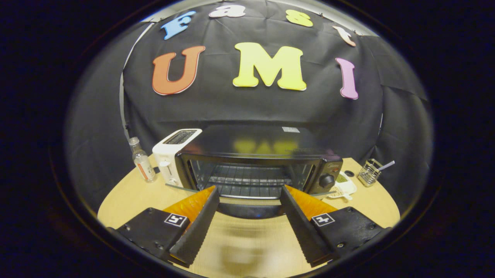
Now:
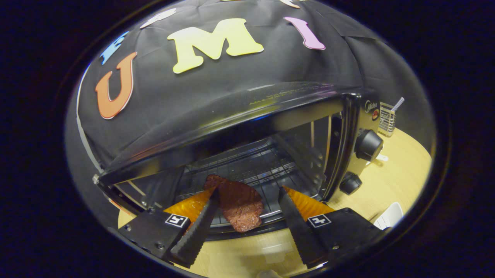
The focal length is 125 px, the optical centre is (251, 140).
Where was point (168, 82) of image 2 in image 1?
[225, 90]
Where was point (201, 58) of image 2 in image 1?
[257, 80]
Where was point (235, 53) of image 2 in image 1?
[283, 86]
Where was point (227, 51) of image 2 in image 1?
[278, 82]
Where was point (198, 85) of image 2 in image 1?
[247, 102]
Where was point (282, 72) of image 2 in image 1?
[312, 113]
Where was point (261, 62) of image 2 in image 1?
[299, 101]
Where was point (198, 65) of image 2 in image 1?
[252, 86]
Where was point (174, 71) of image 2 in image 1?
[234, 83]
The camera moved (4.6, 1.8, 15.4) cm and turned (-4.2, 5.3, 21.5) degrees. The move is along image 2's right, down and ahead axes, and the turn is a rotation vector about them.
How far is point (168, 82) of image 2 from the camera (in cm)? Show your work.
Same point in image 1: (225, 90)
Lens distortion: too large to triangulate
Depth by eye ≈ 33.7 cm
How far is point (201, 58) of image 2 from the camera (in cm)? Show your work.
Same point in image 1: (257, 80)
Lens distortion: too large to triangulate
Depth by eye ≈ 34.0 cm
